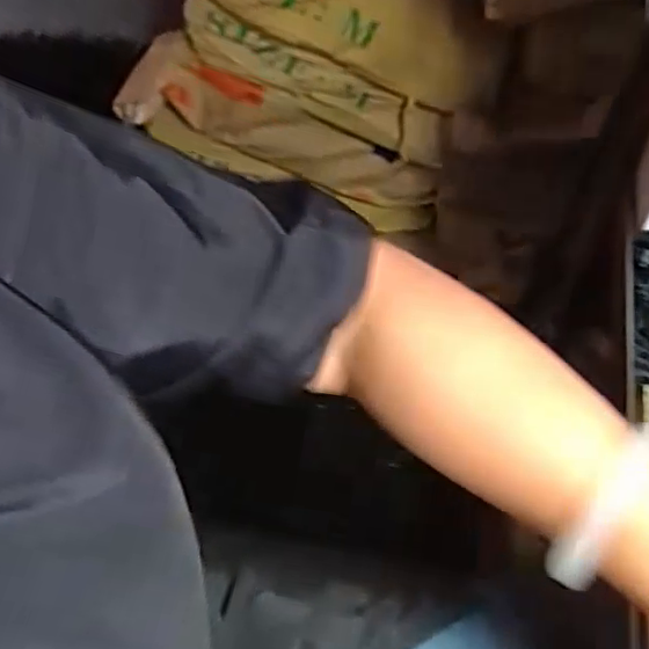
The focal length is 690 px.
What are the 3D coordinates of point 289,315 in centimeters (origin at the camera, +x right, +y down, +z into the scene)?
(-1.1, -0.4, 27.4)

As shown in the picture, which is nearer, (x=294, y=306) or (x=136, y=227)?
(x=136, y=227)

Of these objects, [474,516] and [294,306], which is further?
[474,516]

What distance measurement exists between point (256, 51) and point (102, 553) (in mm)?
1005

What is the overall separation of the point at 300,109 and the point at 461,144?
28.8cm

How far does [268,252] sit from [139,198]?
49mm

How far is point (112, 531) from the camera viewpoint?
25.2cm

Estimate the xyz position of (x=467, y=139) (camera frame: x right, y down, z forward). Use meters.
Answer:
(0.226, -0.289, 1.041)

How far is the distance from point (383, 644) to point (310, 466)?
124 mm

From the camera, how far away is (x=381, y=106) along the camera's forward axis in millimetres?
1085

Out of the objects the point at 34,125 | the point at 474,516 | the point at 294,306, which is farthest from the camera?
the point at 474,516

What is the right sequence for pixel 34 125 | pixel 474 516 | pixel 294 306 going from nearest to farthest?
1. pixel 34 125
2. pixel 294 306
3. pixel 474 516

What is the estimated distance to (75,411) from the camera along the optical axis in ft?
0.763

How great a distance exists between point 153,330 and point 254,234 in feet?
0.162

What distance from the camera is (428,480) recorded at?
0.493 meters

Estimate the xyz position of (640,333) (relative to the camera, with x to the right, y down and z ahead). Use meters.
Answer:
(0.207, 0.006, 0.424)

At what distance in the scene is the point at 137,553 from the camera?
0.264 m

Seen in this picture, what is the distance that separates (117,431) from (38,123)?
0.100 metres

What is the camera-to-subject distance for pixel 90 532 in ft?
0.796

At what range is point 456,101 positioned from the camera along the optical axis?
3.337ft

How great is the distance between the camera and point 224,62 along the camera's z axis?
1.171m

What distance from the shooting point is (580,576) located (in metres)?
0.252
